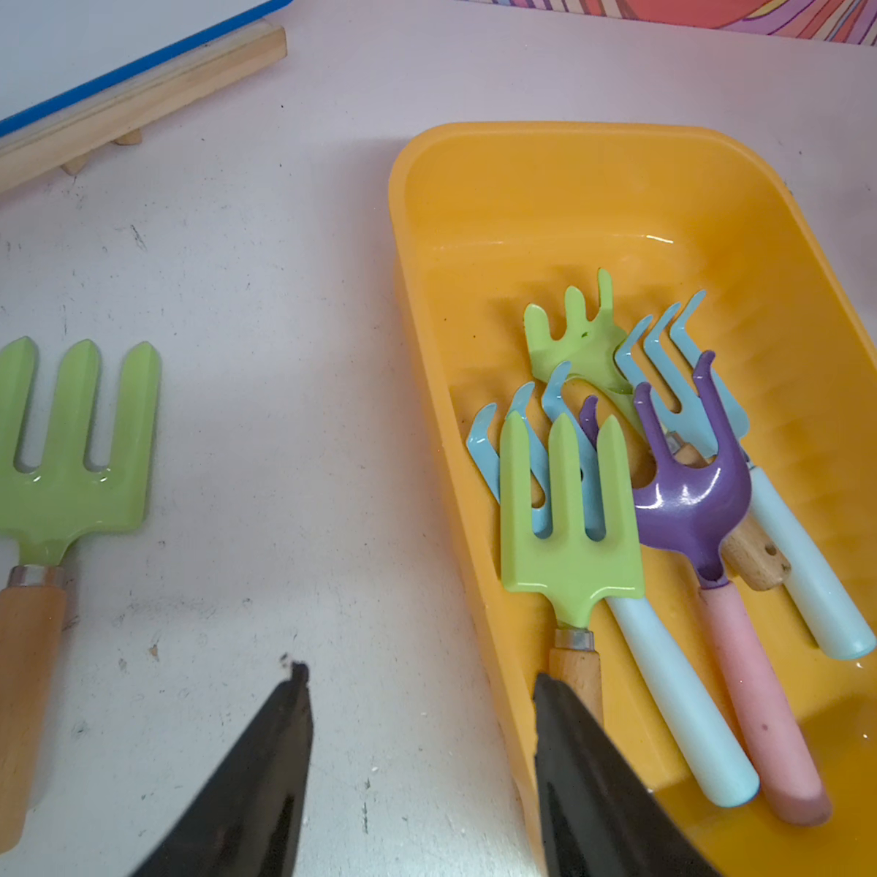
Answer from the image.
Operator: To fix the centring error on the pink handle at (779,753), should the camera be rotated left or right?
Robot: Right.
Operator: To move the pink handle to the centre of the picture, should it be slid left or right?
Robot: Left.
